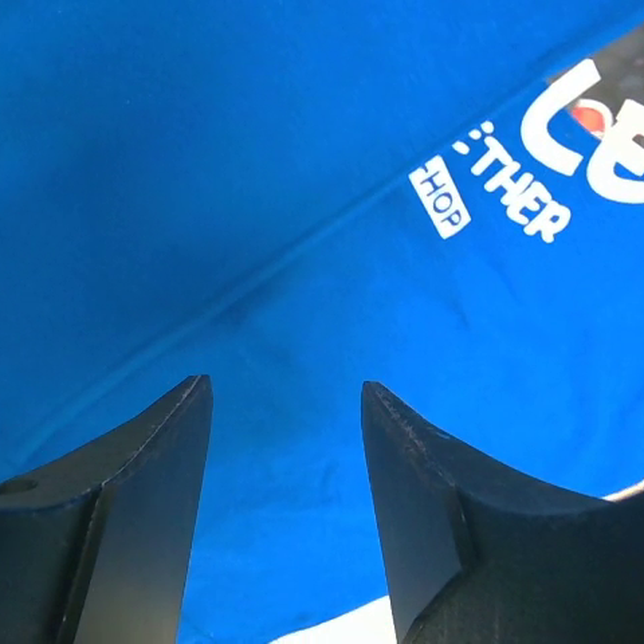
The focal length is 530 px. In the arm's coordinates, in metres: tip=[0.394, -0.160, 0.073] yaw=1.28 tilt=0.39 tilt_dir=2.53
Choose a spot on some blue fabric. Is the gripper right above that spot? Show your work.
Blue fabric: pixel (133, 195)
Where the gripper would land: (267, 307)
Offset right in the image ~ -0.041 m
Offset up in the image ~ 0.044 m
Image right, in the arm's axes = (cos(yaw), sin(yaw)) = (cos(1.28), sin(1.28)) = (0.287, 0.958)
Image up, in the arm's axes = (-sin(yaw), cos(yaw)) = (-0.958, 0.287)
Move = offset right * image right + offset up * image up = -0.041 * (0.287, 0.958) + 0.044 * (-0.958, 0.287) = (-0.054, -0.027) m
New position = tip + move = (0.394, -0.160) + (-0.054, -0.027) = (0.340, -0.187) m
Distance to move = sqrt((-0.054)**2 + (-0.027)**2) = 0.060 m
Lined up (within 0.02 m)? 0.060 >= 0.02, so no
